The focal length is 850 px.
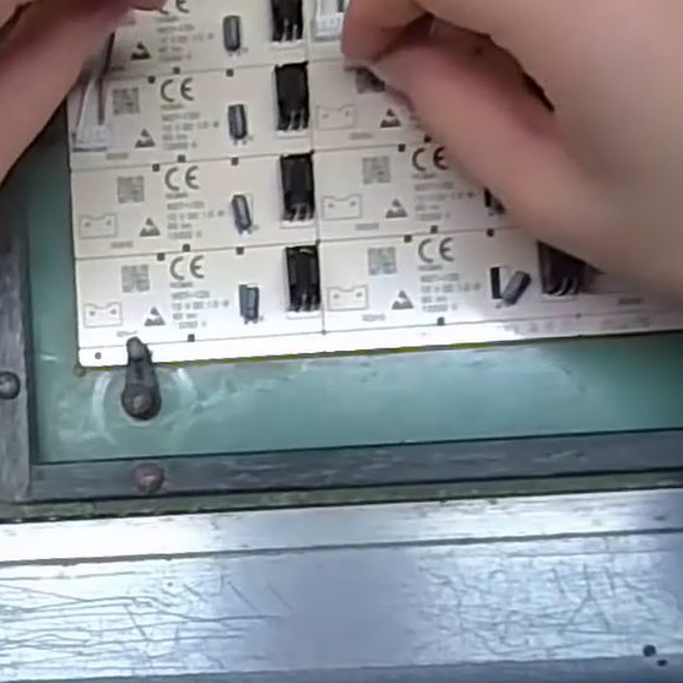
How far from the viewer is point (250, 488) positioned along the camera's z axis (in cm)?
21.1

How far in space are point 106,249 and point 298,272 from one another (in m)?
0.05

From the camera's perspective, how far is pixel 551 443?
22.3 cm

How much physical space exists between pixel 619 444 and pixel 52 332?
147 mm

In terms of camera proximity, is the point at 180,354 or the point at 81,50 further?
the point at 180,354

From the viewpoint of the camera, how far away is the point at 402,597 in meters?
0.21

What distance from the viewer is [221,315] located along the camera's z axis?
225 mm

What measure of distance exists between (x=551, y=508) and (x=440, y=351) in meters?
0.05

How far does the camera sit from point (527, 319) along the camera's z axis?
0.23 meters

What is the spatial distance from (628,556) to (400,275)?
0.09 metres

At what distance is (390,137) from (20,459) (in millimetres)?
129

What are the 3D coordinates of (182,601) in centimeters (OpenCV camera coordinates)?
(-4.0, 6.5, 20.5)

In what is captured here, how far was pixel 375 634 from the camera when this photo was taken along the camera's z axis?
0.21 meters

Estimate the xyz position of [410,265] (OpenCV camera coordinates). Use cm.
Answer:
(1.6, -1.9, 23.2)

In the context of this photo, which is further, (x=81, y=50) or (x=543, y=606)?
(x=543, y=606)

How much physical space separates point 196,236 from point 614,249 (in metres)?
0.10

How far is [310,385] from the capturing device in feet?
0.74

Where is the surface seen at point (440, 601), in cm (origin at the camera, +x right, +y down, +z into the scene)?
(2.3, 6.5, 21.3)

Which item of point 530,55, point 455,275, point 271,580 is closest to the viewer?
point 530,55

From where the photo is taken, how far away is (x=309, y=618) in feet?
0.68

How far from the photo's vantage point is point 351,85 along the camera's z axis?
0.24 m

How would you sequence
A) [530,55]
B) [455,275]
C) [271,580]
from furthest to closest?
[455,275]
[271,580]
[530,55]

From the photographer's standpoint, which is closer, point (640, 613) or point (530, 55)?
point (530, 55)
